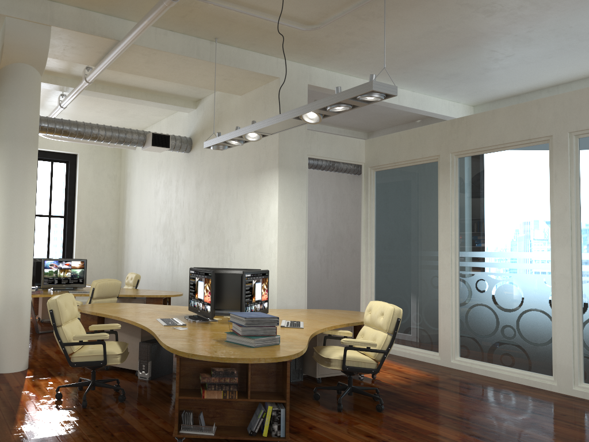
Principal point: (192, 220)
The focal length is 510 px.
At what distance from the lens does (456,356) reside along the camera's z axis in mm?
6913

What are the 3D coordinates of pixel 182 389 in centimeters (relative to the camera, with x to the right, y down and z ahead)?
(-8, 134, 406)

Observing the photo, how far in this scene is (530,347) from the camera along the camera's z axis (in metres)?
6.12

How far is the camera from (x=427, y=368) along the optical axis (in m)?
6.87

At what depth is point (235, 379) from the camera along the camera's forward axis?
385 centimetres

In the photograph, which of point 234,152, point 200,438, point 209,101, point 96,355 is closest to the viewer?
point 200,438

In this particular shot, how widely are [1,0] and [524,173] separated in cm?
659

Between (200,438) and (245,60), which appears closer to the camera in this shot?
(200,438)

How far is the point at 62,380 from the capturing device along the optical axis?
5.71 m

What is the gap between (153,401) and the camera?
5011mm

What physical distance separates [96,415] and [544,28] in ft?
23.2

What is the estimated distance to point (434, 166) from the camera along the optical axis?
291 inches

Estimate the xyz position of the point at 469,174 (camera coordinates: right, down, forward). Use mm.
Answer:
(3754, -627, 6912)

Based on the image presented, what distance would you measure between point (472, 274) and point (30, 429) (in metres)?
5.79

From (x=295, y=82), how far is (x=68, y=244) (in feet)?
25.3

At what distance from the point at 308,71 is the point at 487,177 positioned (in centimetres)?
300

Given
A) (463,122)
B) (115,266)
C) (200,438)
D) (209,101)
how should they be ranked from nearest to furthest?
(200,438) → (463,122) → (209,101) → (115,266)

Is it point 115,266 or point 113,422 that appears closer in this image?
point 113,422

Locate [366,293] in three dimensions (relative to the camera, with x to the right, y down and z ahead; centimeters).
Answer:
(282, 118, 831)

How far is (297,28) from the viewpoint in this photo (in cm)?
658

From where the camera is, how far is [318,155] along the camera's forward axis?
801cm

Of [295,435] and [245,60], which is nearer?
[295,435]

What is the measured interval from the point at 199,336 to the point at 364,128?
352 inches
